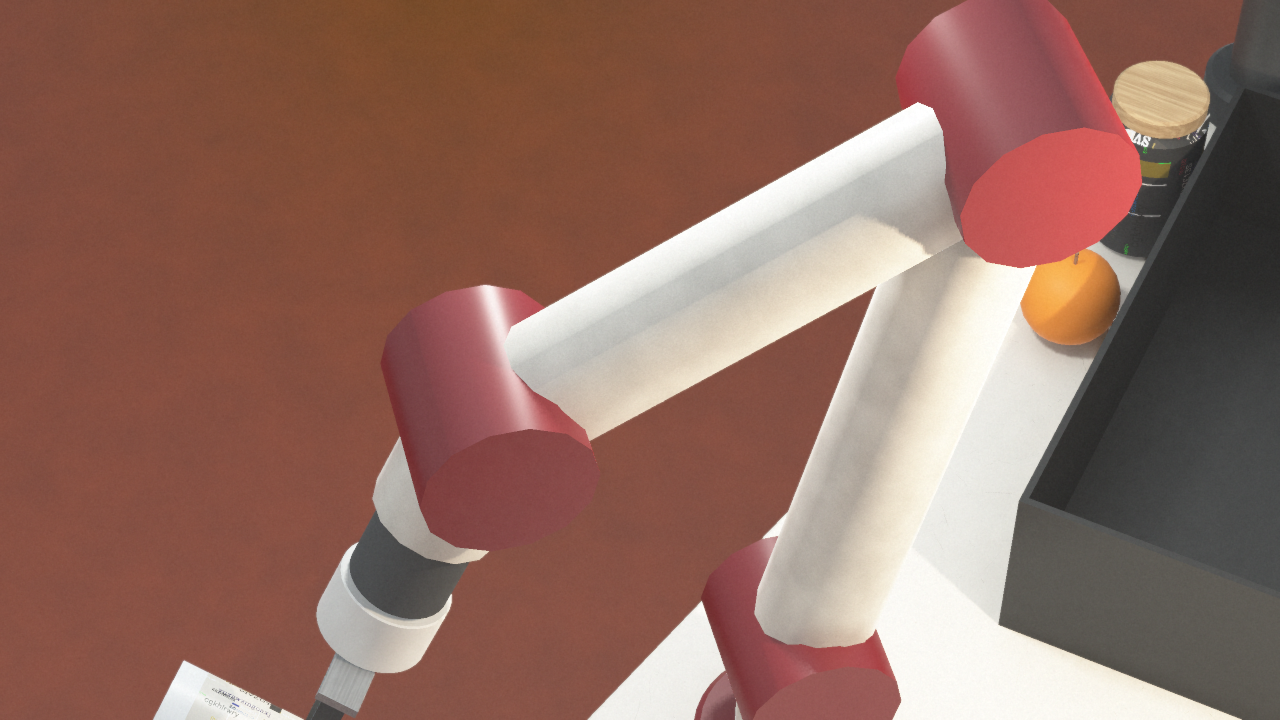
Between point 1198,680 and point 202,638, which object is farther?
point 202,638

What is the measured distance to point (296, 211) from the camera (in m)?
2.993

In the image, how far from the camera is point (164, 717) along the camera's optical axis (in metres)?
1.582

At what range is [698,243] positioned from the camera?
1397 mm

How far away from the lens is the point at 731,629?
1638 mm

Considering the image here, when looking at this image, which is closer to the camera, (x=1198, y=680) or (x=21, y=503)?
(x=1198, y=680)

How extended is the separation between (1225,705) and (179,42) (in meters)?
1.722

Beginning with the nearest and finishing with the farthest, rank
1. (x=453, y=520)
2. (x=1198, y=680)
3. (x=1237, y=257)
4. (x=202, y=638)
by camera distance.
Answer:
(x=453, y=520) < (x=1198, y=680) < (x=1237, y=257) < (x=202, y=638)

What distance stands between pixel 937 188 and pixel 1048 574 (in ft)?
1.479

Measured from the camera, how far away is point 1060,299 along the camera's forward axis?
1919 millimetres

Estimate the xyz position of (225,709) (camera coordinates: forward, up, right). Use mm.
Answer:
(1593, -188, -223)

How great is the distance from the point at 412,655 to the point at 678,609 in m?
1.152

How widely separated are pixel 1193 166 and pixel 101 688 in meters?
1.135

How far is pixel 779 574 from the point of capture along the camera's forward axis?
1593 mm

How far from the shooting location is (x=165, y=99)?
3.101m

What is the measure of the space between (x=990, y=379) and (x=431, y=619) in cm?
55.8

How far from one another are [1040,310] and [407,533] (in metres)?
0.614

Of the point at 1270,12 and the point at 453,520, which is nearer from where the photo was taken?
the point at 453,520

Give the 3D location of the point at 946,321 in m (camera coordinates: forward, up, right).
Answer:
(1.430, 0.019, 0.148)

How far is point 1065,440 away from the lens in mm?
1770

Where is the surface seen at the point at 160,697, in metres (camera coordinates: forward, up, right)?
(2.592, -0.296, -0.420)

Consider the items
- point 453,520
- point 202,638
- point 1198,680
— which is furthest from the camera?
point 202,638

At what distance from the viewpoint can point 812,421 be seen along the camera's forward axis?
9.226 feet
